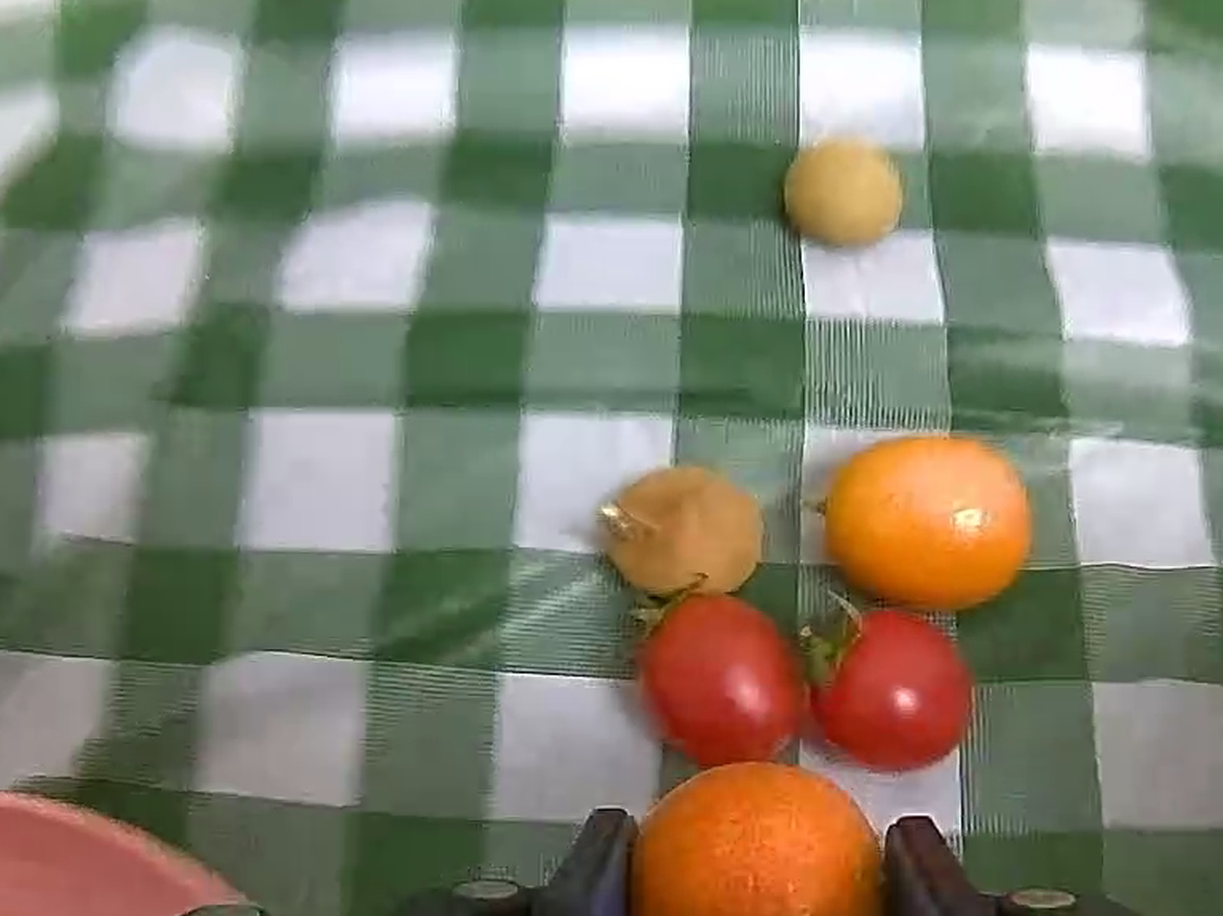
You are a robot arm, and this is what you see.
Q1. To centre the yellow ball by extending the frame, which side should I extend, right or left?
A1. right

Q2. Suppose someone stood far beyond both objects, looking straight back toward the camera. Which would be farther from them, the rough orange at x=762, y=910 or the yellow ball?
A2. the rough orange

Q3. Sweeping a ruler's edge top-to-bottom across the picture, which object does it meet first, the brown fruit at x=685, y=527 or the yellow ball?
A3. the yellow ball

